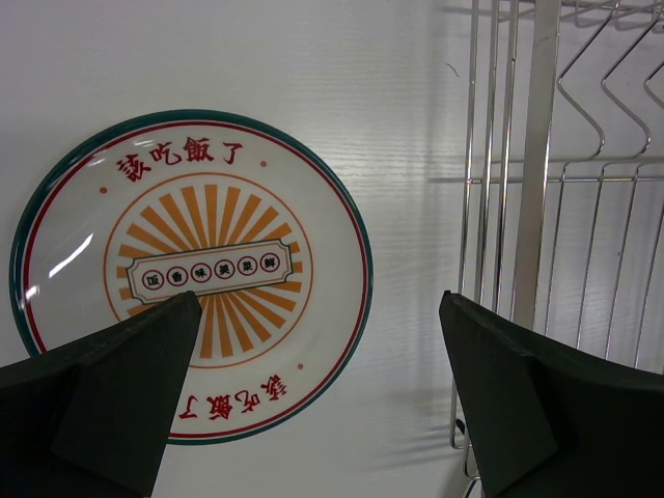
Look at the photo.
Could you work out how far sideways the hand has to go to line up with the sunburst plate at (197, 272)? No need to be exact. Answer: left: 3 in
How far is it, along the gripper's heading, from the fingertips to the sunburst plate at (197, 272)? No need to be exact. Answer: 3 in
